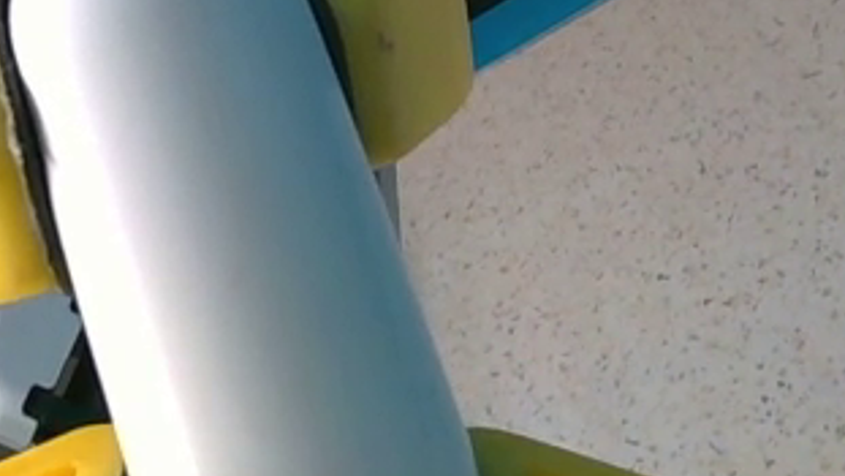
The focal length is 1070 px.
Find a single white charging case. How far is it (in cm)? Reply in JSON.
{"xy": [224, 322], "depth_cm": 6.6}
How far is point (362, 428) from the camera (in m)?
0.064
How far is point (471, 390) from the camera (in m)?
0.501
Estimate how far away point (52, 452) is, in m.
0.083
